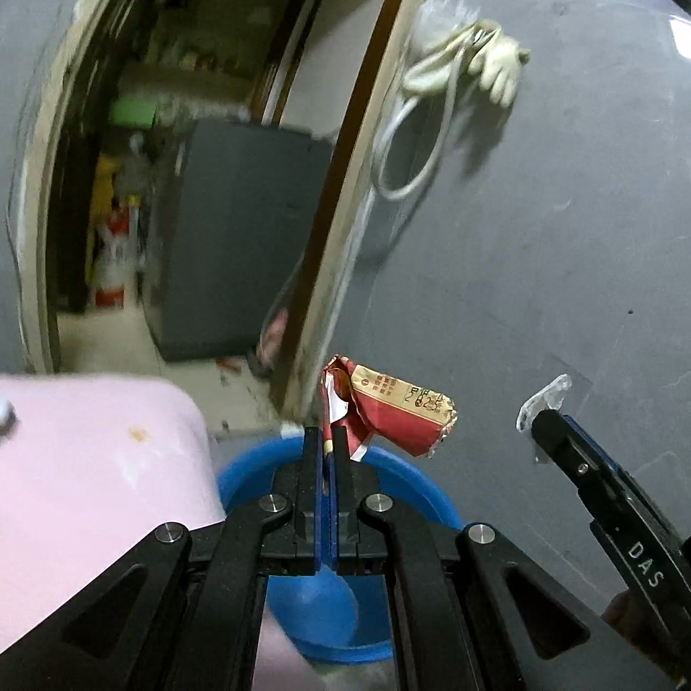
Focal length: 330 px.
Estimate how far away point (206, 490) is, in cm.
19.7
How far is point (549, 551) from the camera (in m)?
0.458
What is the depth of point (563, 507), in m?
0.452
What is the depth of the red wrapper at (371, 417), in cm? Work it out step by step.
Real span ≈ 4.8 cm
Edges: (322, 399), (437, 443)
Apparent span = √((437 - 322)² + (443 - 399)²) = 123 px
Distance = focal length · real span / apparent span = 330 · 4.8 / 123 = 12.9 cm
